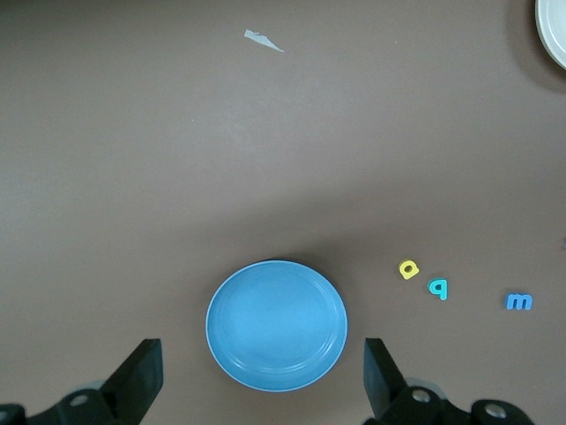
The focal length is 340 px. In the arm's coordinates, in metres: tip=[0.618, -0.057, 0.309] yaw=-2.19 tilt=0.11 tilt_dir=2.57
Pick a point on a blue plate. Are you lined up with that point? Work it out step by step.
Blue plate: pixel (278, 322)
Spot straight below the gripper: (277, 216)
Gap right in the image ≈ -0.002 m
Gap up in the image ≈ -0.154 m
Image right, in the arm's axes = (cos(yaw), sin(yaw)) = (cos(-2.19), sin(-2.19)) = (-0.580, -0.814)
Image up, in the arm's axes = (-sin(yaw), cos(yaw)) = (0.814, -0.580)
Move = gap right × image right + gap up × image up = -0.002 × (-0.580, -0.814) + (-0.154) × (0.814, -0.580) = (-0.124, 0.091) m
New position = tip + move = (0.618, -0.057) + (-0.124, 0.091) = (0.494, 0.034) m
Distance to move = √((-0.124)² + 0.091²) = 0.154 m
Lined up (within 0.02 m)? 0.154 ≥ 0.02, so no
